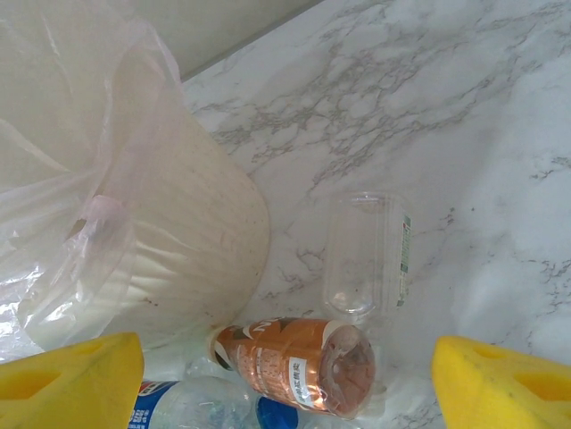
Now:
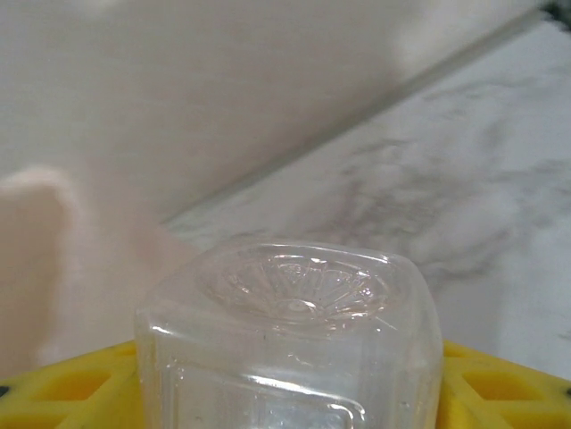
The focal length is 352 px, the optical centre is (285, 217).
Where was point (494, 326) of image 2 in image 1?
[462, 172]
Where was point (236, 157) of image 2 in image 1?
[211, 25]
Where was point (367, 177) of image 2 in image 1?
[347, 39]
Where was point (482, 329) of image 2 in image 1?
[449, 176]
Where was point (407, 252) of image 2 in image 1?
[380, 108]
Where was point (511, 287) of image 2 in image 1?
[486, 133]
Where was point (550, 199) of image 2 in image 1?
[544, 43]
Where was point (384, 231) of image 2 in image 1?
[358, 89]
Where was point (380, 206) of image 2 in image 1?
[358, 65]
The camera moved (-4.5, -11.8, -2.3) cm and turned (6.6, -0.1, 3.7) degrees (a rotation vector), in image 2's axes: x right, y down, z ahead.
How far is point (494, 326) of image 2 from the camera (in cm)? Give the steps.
In image 1: (462, 172)
Lens distortion: small
With the camera's turn undone = (462, 172) rotated by (-6.6, 0.1, -3.7) degrees = (459, 202)
Disparity in y = 202 - 326 = -124 px
Pixels from centre = 202 - 217 = -15 px
Depth = (focal length × move down - pixels from centre × move ahead) / disparity = (352 × (-11.8) - (-15) × (-2.3)) / (-124) = (-4153.6 - 34.5) / (-124) = -4188.1 / (-124) = 33.8 cm
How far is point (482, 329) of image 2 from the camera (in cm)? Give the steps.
In image 1: (449, 176)
Lens distortion: small
With the camera's turn undone = (449, 176) rotated by (-6.6, 0.1, -3.7) degrees = (447, 206)
Disparity in y = 206 - 329 = -123 px
Pixels from centre = 206 - 217 = -11 px
Depth = (focal length × move down - pixels from centre × move ahead) / disparity = (352 × (-11.8) - (-11) × (-2.3)) / (-123) = (-4153.6 - 25.3) / (-123) = -4178.9 / (-123) = 34.0 cm
